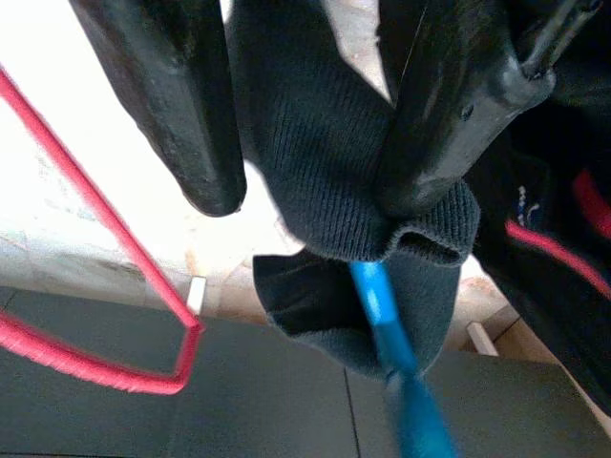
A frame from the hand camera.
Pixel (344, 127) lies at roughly 9.7 cm from the camera.
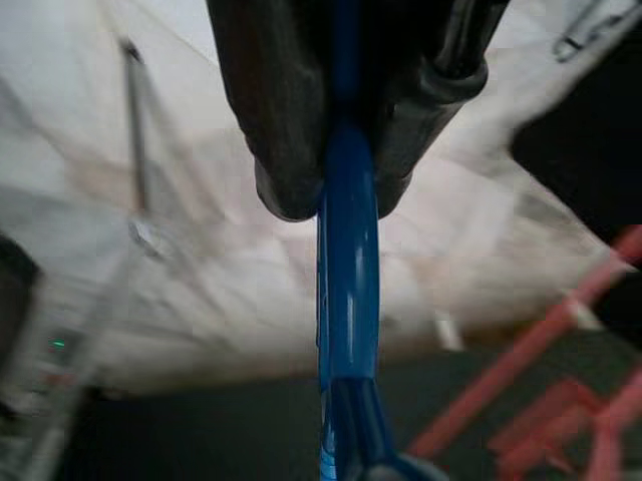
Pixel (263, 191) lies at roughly 8.7 cm from the camera.
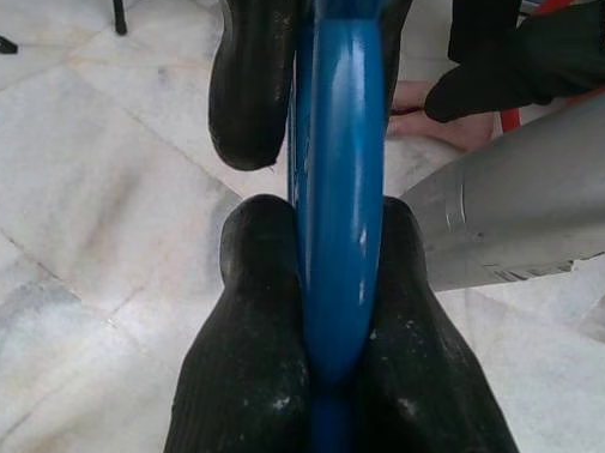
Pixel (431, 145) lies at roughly 103.8 cm from the camera.
